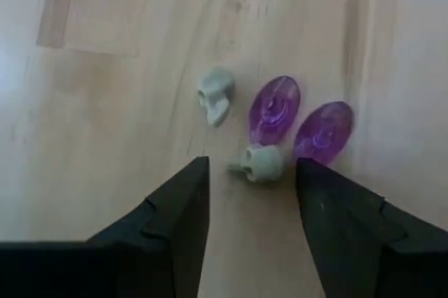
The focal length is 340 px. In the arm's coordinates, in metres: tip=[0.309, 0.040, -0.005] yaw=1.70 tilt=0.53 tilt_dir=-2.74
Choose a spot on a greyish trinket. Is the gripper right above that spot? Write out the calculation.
Greyish trinket: at (264, 165)
Where the gripper would land: (255, 172)
Gap right in the picture ~ 0.003 m
Gap up in the picture ~ 0.003 m
Picture right, in the arm's axes = (cos(yaw), sin(yaw)) = (cos(1.70), sin(1.70)) = (-0.129, 0.992)
Picture up, in the arm's axes = (-sin(yaw), cos(yaw)) = (-0.992, -0.129)
Move = gap right * picture right + gap up * picture up = 0.003 * (-0.129, 0.992) + 0.003 * (-0.992, -0.129) = (-0.003, 0.003) m
New position = tip + move = (0.309, 0.040) + (-0.003, 0.003) = (0.306, 0.043) m
Distance to move = sqrt((-0.003)**2 + 0.003**2) = 0.004 m
Lined up (within 0.02 m)? 0.004 < 0.02, so yes
